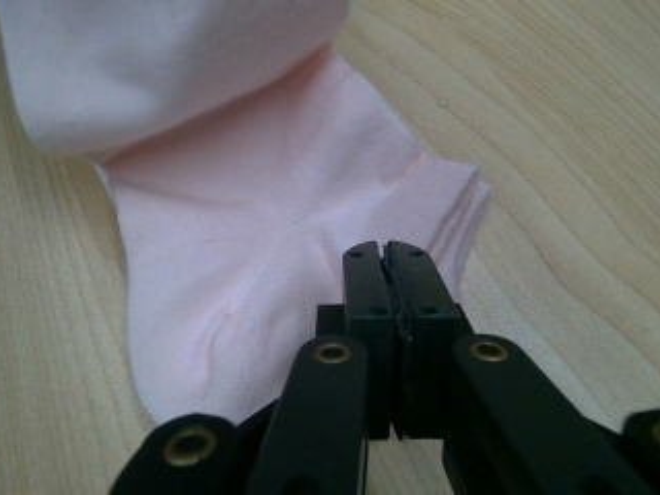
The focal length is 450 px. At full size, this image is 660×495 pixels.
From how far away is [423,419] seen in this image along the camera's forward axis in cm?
6.9

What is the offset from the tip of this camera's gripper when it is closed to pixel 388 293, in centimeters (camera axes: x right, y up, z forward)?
(-0.2, -0.2, -3.5)

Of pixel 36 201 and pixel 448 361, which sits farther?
pixel 36 201

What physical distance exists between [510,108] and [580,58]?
0.132 ft

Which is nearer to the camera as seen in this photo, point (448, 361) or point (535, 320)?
point (448, 361)

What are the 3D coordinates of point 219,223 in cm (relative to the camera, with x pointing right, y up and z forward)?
(-2.8, 0.6, 11.4)

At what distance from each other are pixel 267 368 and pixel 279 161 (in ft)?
0.189

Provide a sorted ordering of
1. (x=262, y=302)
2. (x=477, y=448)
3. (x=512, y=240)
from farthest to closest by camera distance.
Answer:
(x=512, y=240) > (x=262, y=302) > (x=477, y=448)

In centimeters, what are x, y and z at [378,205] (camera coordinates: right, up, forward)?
(1.3, 1.1, 11.6)

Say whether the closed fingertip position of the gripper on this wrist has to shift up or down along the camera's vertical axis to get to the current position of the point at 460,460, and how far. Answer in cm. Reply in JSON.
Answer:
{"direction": "down", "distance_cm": 2.4}

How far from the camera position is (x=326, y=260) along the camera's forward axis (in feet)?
0.344

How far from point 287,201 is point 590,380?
3.53 inches

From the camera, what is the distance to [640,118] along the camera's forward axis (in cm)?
15.0

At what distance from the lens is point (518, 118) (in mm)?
150

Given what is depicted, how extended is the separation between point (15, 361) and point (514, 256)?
13.4 centimetres

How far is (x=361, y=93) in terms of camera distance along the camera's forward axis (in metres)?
0.129

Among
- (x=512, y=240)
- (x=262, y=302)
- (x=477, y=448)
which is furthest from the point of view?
(x=512, y=240)

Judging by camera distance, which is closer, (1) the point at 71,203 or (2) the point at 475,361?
(2) the point at 475,361

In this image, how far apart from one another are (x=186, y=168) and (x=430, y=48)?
0.102 meters

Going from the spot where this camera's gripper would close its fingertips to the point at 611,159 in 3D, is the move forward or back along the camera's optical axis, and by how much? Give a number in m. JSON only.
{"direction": "forward", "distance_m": 0.030}

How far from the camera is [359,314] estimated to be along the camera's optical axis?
6.9 centimetres

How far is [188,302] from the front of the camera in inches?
3.99

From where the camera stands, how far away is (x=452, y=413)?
6.5cm

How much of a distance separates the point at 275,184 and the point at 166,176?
2.9 centimetres

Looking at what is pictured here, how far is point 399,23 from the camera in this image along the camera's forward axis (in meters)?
0.171

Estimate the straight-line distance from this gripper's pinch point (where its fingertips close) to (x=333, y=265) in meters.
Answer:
0.014

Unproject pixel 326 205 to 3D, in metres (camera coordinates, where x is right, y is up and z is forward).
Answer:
(-0.001, 0.011, 0.116)
